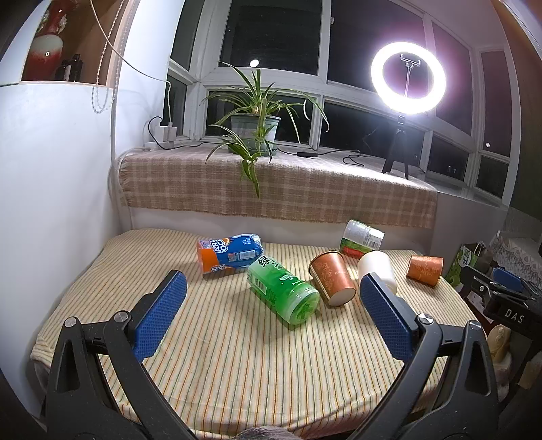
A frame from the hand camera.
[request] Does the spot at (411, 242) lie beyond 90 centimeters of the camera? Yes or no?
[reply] no
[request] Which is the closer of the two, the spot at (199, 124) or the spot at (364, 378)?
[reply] the spot at (364, 378)
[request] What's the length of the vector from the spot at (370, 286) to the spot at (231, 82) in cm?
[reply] ~123.7 centimeters
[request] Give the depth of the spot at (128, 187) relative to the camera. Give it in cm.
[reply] ~45.6 centimeters
